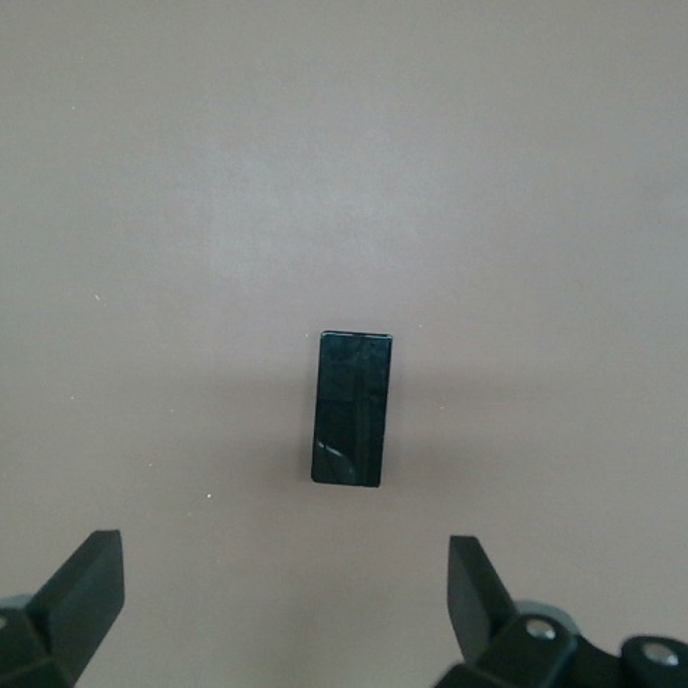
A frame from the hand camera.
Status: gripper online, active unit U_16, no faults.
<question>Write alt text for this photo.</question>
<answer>A dark, glossy rectangular object lies on a plain surface, with two gripper fingers at the lower edge.</answer>
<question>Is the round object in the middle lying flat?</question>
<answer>The object in the middle is rectangular, not round, and it appears to be lying flat.</answer>
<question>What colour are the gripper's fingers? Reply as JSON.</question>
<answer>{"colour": "black"}</answer>
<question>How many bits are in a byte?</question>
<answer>Eight bits</answer>
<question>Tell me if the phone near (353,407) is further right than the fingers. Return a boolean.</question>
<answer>true</answer>
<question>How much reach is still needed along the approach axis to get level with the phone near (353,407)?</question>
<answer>39.2 centimetres</answer>
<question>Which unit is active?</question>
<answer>U_16</answer>
